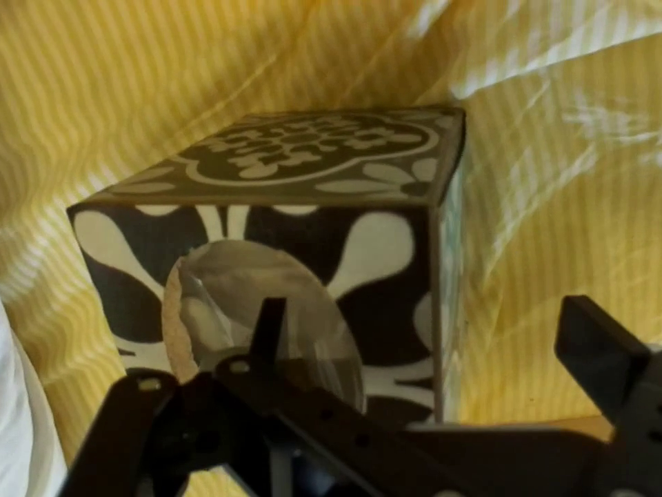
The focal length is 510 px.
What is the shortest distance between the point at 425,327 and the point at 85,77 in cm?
21.5

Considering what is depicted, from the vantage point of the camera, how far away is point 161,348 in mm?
167

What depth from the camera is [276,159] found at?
0.546 ft

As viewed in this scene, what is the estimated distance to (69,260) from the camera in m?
0.29

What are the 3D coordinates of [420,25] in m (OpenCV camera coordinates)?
(0.037, -0.091, 0.206)

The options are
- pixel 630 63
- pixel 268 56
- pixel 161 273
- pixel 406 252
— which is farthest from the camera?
pixel 268 56

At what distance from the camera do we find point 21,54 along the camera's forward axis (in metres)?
0.25

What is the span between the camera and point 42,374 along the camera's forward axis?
333mm

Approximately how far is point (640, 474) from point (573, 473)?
0.41 inches

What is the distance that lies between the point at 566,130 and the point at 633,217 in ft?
0.19

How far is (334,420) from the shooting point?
9.0cm

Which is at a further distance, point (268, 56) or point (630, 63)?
point (268, 56)

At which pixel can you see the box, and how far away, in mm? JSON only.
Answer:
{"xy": [301, 155], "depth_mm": 169}

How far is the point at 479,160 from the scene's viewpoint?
24.1 centimetres

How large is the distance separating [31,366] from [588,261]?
323mm

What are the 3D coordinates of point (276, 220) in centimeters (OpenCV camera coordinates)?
(-1.4, -0.7, 13.3)

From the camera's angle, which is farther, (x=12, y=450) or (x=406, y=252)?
(x=12, y=450)

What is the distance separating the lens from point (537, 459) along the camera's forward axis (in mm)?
85
